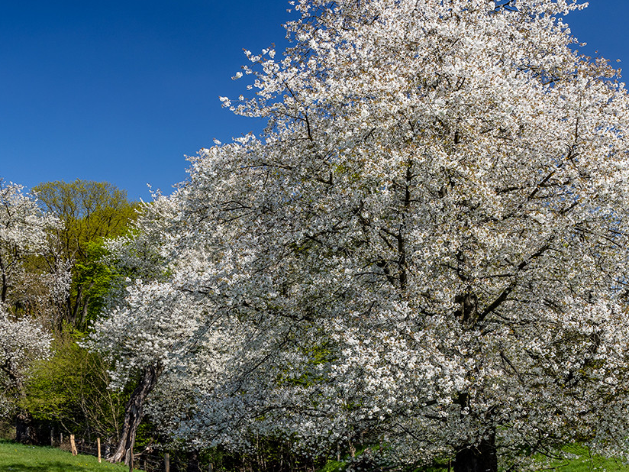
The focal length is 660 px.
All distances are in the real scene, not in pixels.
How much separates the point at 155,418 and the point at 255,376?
18.5m

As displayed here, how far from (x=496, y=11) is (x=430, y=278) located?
9.67 meters

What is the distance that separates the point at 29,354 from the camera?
4302 cm

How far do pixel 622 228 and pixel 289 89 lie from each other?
9.10 meters

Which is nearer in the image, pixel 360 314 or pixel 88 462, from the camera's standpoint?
pixel 360 314

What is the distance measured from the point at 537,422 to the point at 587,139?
7386 mm

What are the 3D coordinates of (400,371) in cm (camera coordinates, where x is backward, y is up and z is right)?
(-1516, -303, 192)

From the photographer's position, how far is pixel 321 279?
55.4ft

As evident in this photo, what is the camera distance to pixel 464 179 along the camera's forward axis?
16.3 metres

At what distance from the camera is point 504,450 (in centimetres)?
1947

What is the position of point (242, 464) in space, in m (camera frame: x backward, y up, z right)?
(-39.65, -13.47, -4.30)

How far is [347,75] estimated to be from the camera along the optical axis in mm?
17685

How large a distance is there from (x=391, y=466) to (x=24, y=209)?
32.3 meters

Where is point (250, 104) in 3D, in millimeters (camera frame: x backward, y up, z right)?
(-18391, 3698, -1793)

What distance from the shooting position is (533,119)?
17200 mm

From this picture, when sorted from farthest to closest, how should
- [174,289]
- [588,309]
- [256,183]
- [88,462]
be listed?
[88,462] → [174,289] → [256,183] → [588,309]

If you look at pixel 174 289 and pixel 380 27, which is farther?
pixel 174 289

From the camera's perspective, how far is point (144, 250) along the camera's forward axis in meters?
44.1

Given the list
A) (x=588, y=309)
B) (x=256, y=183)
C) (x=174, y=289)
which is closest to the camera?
(x=588, y=309)

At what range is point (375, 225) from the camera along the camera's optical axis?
55.6 feet

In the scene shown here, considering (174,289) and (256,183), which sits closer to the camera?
(256,183)

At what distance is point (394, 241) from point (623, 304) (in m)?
5.77

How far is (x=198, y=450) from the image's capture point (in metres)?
37.4
